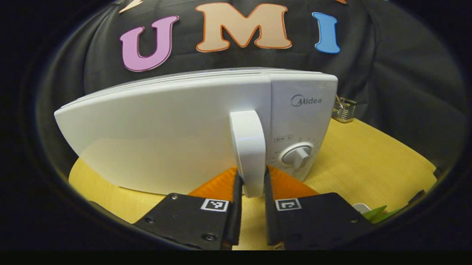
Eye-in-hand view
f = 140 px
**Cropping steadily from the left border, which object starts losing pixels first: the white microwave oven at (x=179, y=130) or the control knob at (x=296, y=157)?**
the white microwave oven

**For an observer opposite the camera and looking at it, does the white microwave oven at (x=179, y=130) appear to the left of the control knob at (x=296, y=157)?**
no

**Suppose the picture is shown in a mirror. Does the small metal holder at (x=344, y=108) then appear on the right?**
no

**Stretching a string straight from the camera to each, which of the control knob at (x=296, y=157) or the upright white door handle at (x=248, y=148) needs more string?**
the control knob

